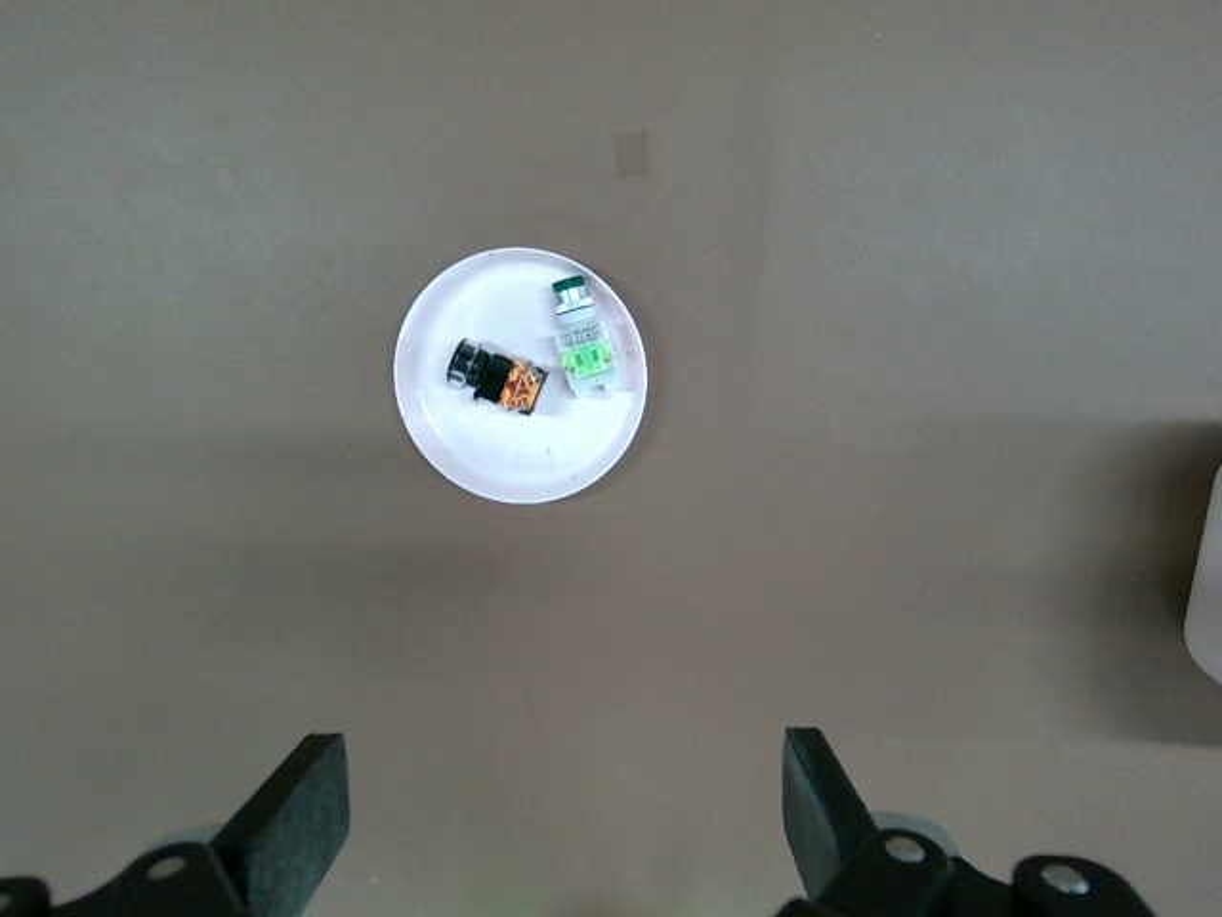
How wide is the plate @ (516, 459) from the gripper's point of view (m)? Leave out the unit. 0.186
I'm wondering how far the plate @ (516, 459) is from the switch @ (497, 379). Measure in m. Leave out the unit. 0.069
